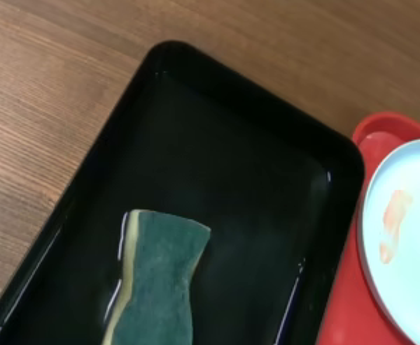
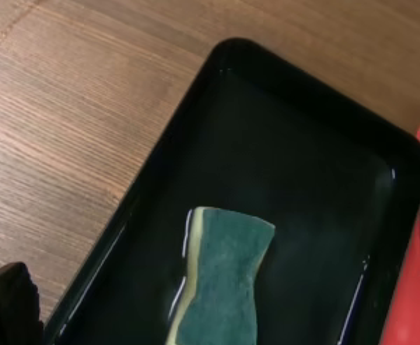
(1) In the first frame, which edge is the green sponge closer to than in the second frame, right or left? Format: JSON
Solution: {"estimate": "left"}
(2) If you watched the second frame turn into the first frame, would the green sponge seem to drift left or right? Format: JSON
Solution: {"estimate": "left"}
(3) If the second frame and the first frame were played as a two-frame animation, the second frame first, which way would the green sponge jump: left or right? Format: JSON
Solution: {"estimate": "left"}
